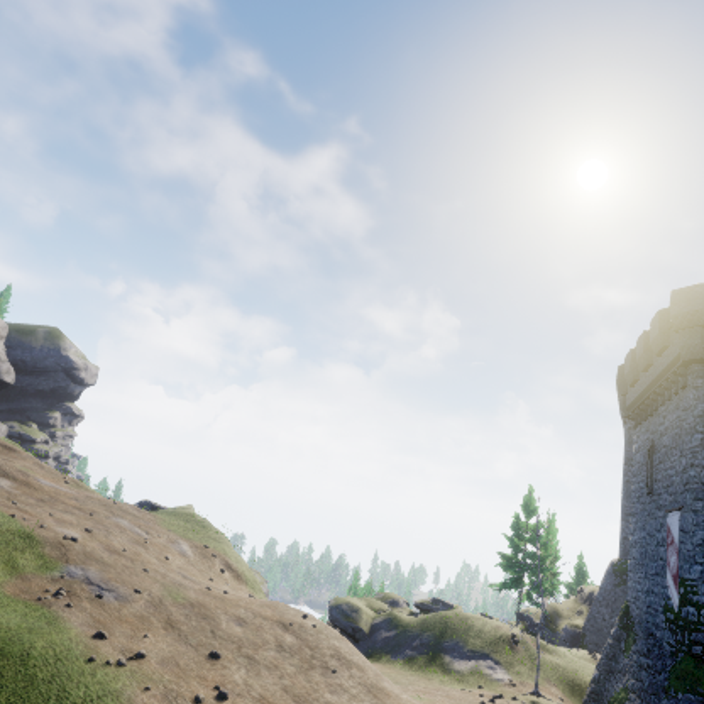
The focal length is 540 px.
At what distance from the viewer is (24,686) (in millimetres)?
12026

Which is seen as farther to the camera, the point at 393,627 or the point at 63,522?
the point at 393,627

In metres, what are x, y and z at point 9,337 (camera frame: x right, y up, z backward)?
(-46.41, 1.74, -81.68)

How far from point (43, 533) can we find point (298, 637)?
928 centimetres

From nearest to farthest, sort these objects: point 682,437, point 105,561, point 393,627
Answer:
point 105,561 < point 682,437 < point 393,627

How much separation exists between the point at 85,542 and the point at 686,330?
24.5 meters

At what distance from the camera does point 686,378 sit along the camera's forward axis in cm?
2137

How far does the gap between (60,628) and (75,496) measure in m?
14.3

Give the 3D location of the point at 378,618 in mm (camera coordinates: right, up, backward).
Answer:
(1988, -17745, -35479)

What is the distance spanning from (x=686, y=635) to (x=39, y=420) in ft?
287

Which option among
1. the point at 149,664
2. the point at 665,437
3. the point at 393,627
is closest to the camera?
the point at 149,664

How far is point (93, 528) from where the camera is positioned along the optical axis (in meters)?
22.7

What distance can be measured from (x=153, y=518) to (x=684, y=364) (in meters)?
26.0

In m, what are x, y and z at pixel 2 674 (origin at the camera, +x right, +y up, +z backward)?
(-7.18, -6.79, -12.19)

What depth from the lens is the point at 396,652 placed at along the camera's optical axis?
3102 cm

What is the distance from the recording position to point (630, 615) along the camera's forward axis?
2535 cm

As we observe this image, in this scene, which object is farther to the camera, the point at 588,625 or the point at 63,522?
the point at 588,625

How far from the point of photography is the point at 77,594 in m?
16.6

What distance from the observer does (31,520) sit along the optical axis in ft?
67.4

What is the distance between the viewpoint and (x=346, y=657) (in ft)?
59.3

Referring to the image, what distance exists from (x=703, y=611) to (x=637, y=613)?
7.49 meters

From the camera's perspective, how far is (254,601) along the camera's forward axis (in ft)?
67.1

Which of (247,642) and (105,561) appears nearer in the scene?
(247,642)
